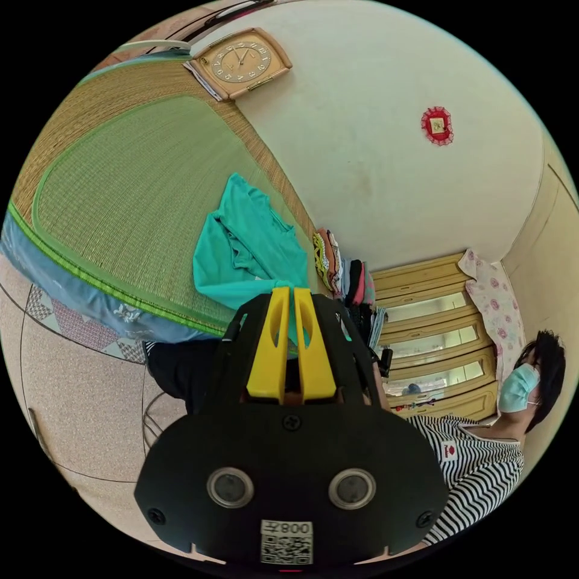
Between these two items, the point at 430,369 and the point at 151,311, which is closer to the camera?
the point at 151,311

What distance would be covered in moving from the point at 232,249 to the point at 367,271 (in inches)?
62.09

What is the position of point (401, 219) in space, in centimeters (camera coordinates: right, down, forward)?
(109.9, -73.9, 138.9)

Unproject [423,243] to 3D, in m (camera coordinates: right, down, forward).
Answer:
(1.593, -0.615, 1.642)

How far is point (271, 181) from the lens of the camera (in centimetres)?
89.3

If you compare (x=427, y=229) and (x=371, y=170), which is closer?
(x=371, y=170)

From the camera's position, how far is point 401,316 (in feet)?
6.067

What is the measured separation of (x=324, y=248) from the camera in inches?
55.83

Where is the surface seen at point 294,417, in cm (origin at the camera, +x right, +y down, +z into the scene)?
(0.1, 4.3, 5.0)

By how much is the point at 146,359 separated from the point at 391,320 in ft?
7.773

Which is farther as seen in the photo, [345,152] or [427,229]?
[427,229]

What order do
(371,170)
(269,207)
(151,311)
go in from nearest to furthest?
(151,311) < (269,207) < (371,170)

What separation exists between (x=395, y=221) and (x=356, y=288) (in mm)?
807

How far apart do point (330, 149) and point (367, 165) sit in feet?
0.981

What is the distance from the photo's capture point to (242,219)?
22.03 inches

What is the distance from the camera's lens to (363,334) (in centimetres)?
150.0

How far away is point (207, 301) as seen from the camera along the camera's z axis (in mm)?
411

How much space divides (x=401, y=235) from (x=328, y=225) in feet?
2.799

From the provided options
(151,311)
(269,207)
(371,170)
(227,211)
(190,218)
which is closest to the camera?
(151,311)

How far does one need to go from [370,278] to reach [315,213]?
879 millimetres

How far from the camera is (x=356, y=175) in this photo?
3.488 ft

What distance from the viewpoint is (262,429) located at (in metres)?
0.046

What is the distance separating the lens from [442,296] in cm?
163.9
